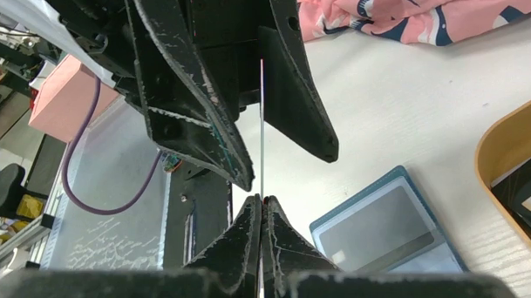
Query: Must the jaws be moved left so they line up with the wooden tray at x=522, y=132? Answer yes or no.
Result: no
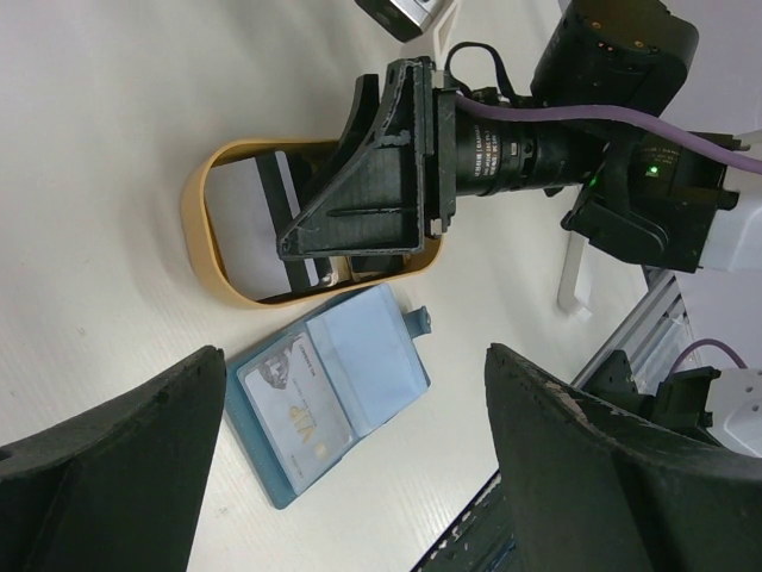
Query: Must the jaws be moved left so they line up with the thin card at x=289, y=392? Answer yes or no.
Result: yes
